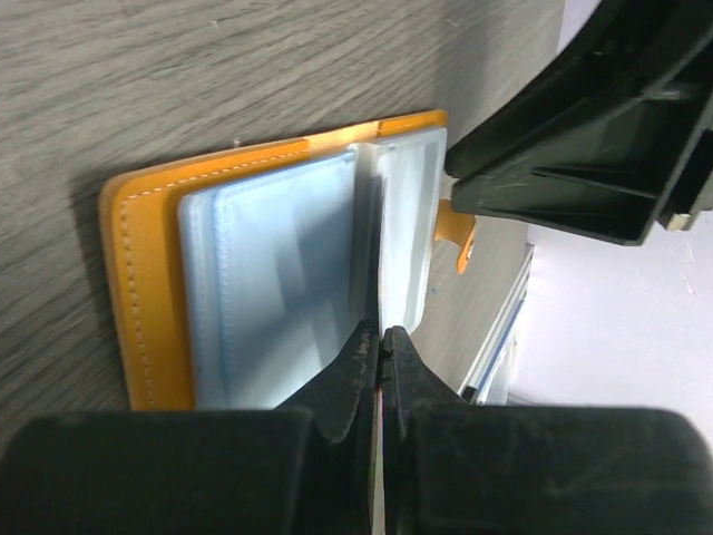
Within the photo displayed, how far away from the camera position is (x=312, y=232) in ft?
0.441

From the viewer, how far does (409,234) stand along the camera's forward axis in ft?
0.628

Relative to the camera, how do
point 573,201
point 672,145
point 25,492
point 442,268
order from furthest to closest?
1. point 442,268
2. point 573,201
3. point 672,145
4. point 25,492

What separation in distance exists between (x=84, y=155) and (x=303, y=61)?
0.204 ft

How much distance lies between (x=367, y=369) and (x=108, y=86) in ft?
0.231

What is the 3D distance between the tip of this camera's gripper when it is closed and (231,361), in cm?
4.9

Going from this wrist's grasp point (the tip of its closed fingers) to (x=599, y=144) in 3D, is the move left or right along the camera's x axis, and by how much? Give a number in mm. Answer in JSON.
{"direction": "right", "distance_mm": 89}

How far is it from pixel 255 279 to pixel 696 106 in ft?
0.519

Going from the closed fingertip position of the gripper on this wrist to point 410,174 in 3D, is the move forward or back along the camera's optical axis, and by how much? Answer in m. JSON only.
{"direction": "forward", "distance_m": 0.028}

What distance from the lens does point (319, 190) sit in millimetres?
132

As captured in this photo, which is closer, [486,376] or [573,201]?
[573,201]

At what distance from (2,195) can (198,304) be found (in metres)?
0.039

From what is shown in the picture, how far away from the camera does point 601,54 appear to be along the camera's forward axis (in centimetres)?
19.0

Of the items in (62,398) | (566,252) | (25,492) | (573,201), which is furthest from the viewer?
(566,252)

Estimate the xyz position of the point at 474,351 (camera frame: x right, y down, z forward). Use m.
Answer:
(0.105, 0.075, 0.423)

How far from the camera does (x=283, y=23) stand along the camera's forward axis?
4.53 inches

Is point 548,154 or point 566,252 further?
point 566,252

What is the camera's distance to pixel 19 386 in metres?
0.085

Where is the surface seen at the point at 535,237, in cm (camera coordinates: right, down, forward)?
(21.0, -3.5, 55.1)

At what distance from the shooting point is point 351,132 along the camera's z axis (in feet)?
0.488

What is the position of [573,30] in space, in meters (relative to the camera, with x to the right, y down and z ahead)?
(0.184, -0.201, 0.397)

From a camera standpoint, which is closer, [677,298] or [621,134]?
[621,134]

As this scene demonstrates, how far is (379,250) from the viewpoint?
15.8 centimetres

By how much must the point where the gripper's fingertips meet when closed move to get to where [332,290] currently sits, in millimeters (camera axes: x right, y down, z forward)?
(-14, -12, 4)

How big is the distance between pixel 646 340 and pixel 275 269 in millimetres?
573

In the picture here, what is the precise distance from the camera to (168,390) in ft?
0.348

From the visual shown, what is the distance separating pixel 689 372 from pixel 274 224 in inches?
24.13
